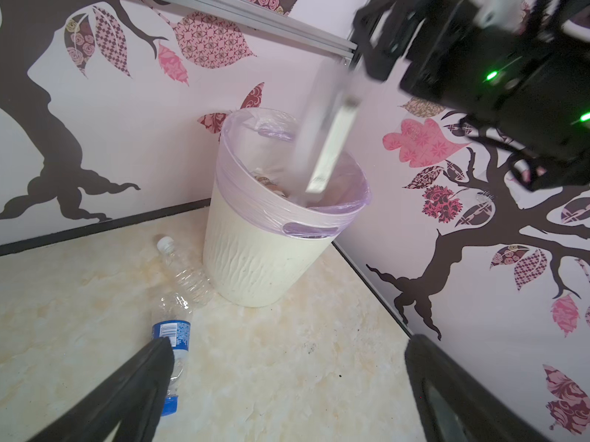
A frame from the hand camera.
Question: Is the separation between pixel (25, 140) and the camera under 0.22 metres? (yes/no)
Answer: no

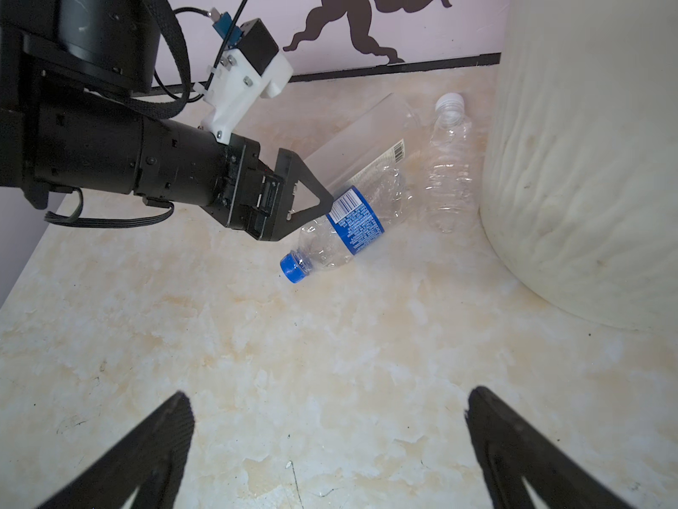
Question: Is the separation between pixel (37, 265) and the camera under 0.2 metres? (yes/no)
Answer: no

